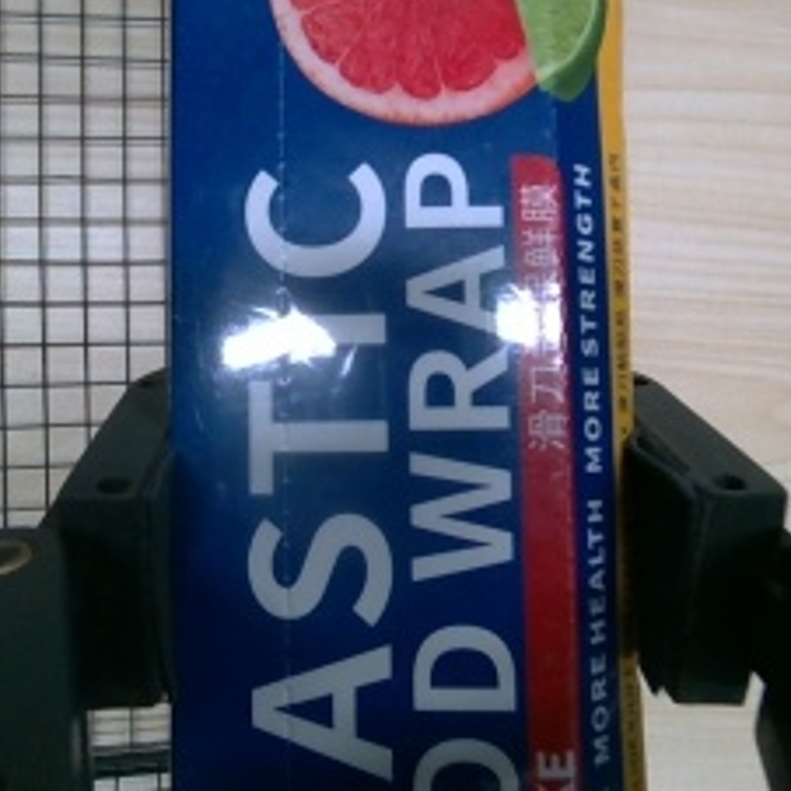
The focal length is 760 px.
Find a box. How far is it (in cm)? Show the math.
Location: (397, 386)
Edge pixels: (169, 371), (610, 371)
Span in the image = 610 - 169 = 441 px
Actual span ≈ 4.7 cm
Depth = focal length * actual span / span in the image = 760 * 4.7 / 441 = 8.1 cm
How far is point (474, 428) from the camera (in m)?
0.079
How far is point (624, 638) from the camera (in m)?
0.079
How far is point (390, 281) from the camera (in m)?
0.081
